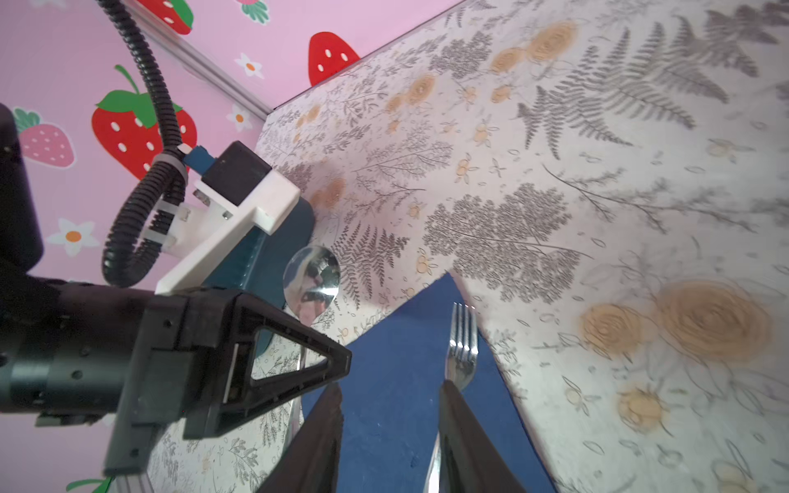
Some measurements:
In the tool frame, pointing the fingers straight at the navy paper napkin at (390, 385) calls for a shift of 0.1 in to the right and 4.8 in down.
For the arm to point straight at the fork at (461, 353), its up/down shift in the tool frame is 3.1 in down.
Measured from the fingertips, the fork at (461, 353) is 5.1 in away.
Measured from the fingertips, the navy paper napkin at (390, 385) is 6.2 in away.
